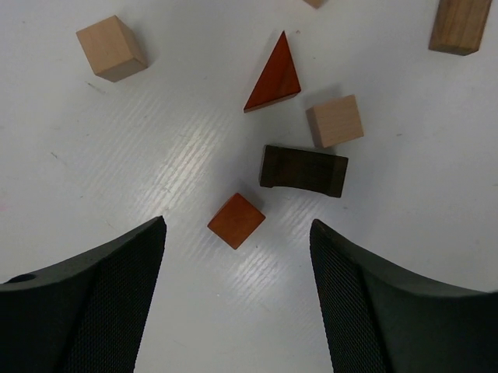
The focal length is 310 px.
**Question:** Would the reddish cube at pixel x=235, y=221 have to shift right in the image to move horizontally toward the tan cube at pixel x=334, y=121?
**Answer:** Yes

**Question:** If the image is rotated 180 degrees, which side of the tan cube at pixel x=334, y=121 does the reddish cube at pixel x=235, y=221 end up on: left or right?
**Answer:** Right

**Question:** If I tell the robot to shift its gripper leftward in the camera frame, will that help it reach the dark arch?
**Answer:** No

